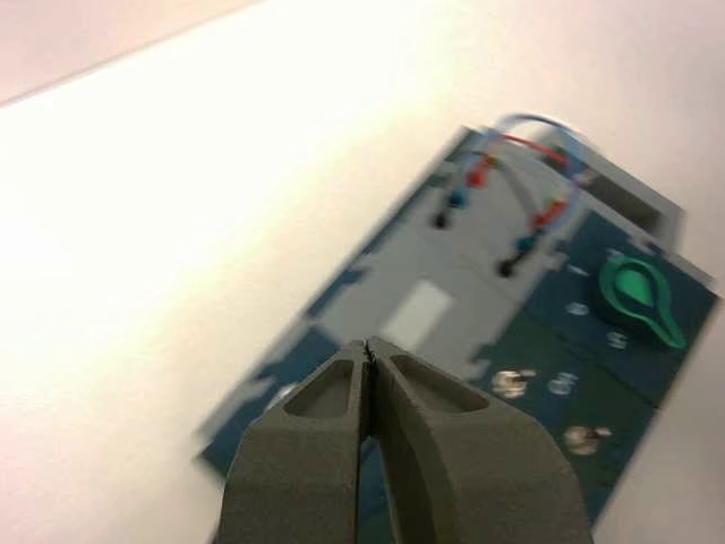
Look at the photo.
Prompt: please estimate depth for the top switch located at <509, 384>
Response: Looks like 316 millimeters.

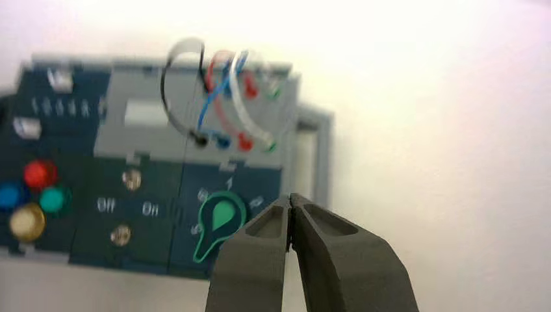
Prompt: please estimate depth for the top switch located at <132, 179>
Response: Looks like 277 millimeters.

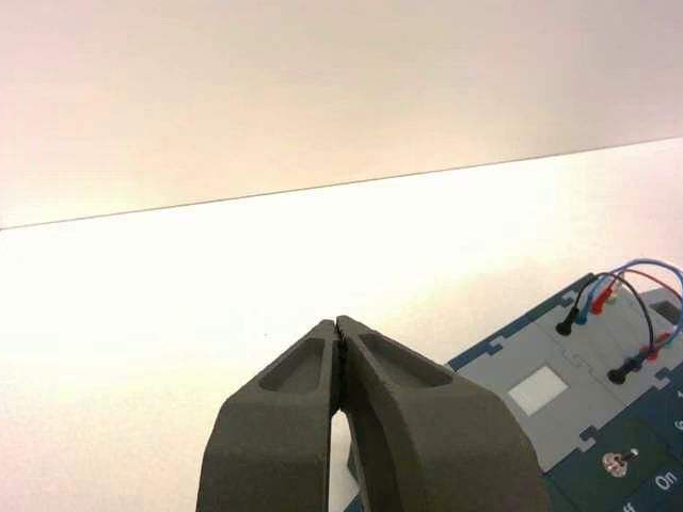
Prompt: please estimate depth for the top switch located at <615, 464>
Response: Looks like 364 millimeters.

